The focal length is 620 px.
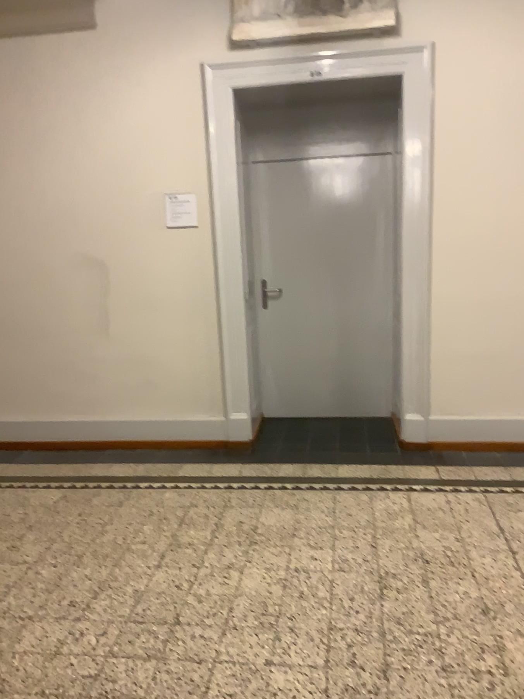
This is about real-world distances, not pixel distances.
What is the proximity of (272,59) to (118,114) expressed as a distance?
3.45 ft

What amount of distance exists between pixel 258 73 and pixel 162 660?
127 inches

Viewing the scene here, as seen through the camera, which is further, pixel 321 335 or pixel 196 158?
pixel 321 335

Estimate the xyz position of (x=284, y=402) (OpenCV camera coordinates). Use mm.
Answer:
(176, 419, 4921)

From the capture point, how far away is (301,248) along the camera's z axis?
4641 millimetres

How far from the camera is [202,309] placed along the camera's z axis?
165 inches

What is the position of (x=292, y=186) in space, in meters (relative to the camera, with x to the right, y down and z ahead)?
(0.23, -1.20, 4.54)

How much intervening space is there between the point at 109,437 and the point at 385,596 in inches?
99.2

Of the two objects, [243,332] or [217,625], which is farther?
[243,332]

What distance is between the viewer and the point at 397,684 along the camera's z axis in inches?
81.2

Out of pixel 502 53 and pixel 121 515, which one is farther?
pixel 502 53

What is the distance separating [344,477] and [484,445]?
40.0 inches

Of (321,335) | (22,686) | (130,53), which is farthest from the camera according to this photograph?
(321,335)

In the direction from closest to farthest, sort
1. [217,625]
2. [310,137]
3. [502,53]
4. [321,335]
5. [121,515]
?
[217,625], [121,515], [502,53], [310,137], [321,335]

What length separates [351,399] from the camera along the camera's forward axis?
15.9ft

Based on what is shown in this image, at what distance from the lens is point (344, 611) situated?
96.4 inches

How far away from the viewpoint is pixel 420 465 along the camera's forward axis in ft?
12.6

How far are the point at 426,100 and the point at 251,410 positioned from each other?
7.54ft

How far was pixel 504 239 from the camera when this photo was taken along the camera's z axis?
3804mm

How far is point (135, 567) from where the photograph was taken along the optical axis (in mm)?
2823

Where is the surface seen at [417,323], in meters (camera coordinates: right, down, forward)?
(1.00, -0.17, 3.96)

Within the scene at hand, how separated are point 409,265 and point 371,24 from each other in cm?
142

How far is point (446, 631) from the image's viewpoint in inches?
90.5
